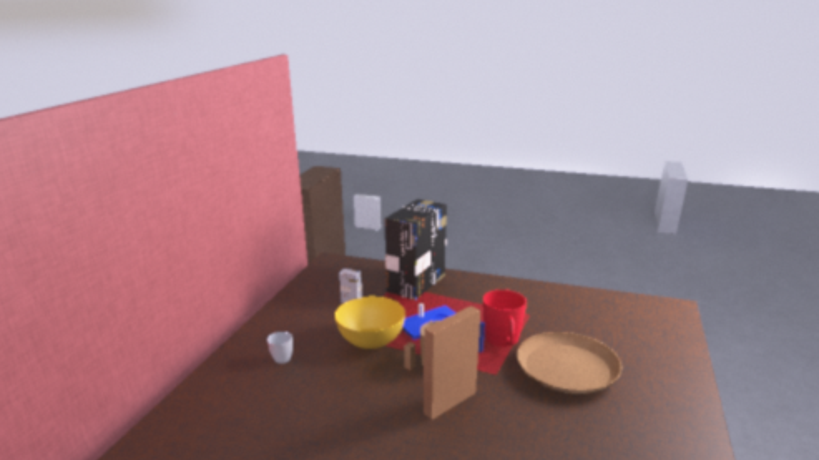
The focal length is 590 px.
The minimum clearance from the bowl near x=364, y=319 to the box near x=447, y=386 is 20.0 centimeters.
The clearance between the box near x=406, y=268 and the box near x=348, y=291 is 8.2 centimeters.
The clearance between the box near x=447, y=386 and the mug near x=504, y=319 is 15.5 centimeters.
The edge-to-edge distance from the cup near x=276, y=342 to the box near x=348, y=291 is 25.7 centimeters.
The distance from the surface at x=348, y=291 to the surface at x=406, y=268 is 16.5 centimeters.
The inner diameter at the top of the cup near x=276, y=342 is 5.1 centimeters.
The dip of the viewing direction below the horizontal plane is 22°.
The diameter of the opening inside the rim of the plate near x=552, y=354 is 21.6 centimeters.
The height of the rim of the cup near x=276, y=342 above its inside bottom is 5.3 centimeters.
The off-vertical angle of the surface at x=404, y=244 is 0°.
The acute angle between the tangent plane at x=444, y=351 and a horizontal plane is 90°.
